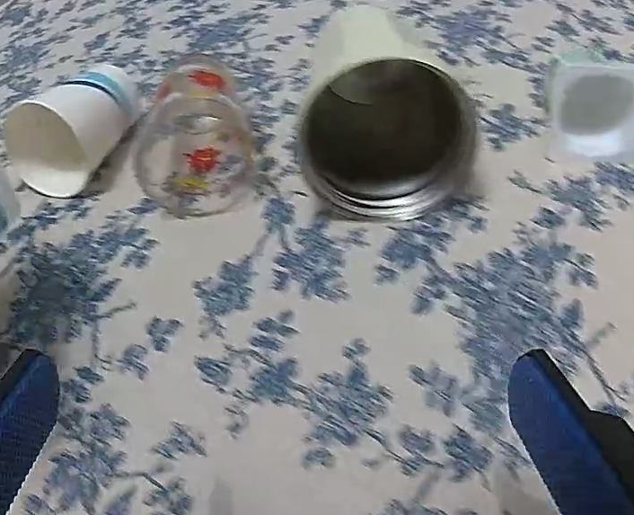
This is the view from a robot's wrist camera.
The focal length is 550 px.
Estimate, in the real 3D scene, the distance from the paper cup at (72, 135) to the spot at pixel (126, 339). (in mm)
133 millimetres
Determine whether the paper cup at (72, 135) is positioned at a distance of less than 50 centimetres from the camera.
yes
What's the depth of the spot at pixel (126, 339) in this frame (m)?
0.253 metres
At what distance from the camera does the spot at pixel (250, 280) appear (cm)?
27.2 centimetres
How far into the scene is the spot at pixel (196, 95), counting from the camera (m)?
0.286 metres
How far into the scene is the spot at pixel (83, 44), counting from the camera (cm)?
52.0 centimetres
